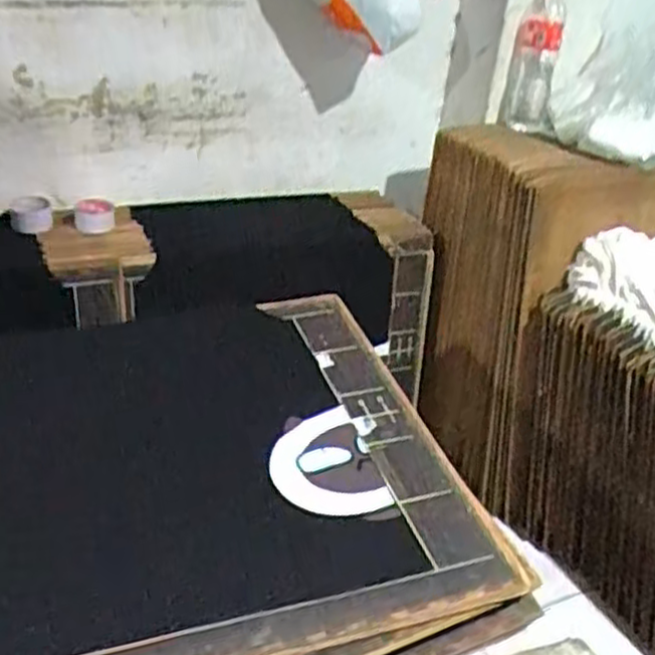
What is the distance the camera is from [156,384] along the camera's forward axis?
1.087 meters

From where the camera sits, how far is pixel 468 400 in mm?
1877

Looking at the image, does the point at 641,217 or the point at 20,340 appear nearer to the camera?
the point at 20,340

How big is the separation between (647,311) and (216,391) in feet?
2.965

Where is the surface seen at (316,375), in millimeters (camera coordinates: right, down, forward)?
(-16, 71, 1141)

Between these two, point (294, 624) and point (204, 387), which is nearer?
point (294, 624)

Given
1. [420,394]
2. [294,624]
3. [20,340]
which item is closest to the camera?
[294,624]

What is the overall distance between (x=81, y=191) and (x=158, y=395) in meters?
0.965

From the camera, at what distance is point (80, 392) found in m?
1.070

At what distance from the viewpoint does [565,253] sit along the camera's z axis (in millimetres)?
1637

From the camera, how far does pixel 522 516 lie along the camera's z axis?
71.03 inches

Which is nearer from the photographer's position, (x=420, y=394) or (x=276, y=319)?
(x=276, y=319)

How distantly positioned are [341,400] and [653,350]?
726 mm

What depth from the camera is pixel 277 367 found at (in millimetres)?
1136

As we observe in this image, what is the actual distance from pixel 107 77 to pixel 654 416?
124.4 centimetres

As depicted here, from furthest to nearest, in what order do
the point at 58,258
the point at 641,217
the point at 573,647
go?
the point at 641,217
the point at 58,258
the point at 573,647

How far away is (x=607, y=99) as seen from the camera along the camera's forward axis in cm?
166.1

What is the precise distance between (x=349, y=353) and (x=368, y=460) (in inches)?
8.66

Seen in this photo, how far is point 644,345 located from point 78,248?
115.8 cm

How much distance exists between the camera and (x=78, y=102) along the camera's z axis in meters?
1.550

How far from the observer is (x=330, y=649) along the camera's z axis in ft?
2.492

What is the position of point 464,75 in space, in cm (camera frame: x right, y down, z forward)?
(34.1, -62.7, 190.4)

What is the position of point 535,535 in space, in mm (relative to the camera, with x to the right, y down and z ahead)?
(484, 484, 1804)
